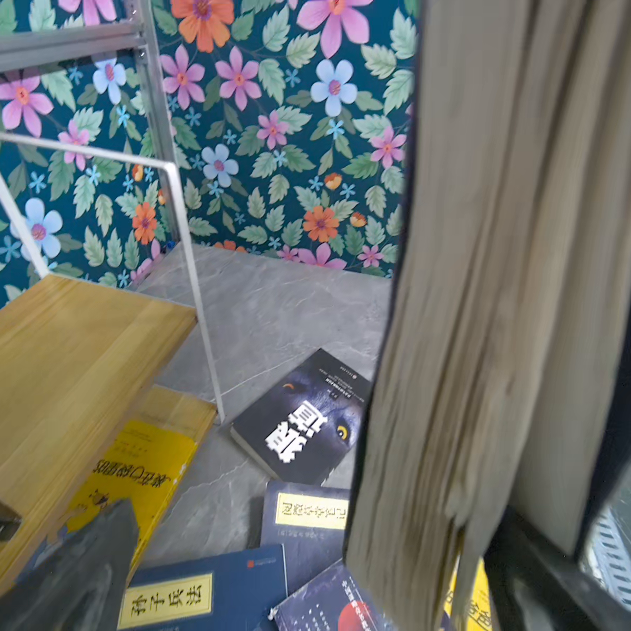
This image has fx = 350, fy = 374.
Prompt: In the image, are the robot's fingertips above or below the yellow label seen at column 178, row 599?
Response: above

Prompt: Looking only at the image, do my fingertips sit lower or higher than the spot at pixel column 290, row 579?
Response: higher

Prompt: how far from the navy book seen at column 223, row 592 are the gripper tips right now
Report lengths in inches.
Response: roughly 13.9 inches

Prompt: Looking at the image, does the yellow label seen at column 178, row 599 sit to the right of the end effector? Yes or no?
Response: no

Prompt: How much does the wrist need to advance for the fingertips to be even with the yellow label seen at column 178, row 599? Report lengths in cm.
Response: roughly 13.8 centimeters

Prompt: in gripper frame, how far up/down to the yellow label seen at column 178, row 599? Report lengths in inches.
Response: down by 12.4 inches

